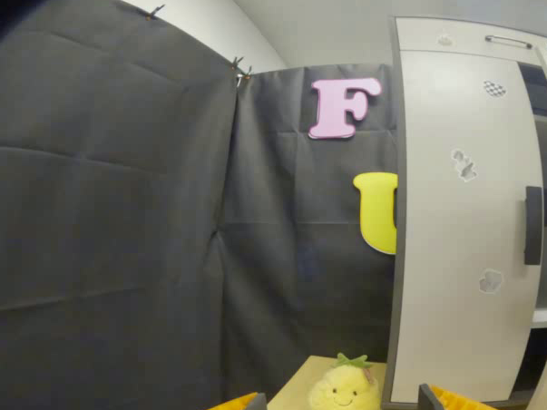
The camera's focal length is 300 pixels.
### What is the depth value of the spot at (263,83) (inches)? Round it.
Approximately 48 inches.

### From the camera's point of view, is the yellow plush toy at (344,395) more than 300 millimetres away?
Yes.

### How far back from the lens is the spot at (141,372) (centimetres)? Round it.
Approximately 65 centimetres.

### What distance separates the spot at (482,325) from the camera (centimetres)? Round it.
Approximately 36 centimetres.

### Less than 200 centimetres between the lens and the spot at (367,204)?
Yes.

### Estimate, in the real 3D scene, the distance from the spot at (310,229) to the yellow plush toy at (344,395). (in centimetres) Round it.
Approximately 66 centimetres.

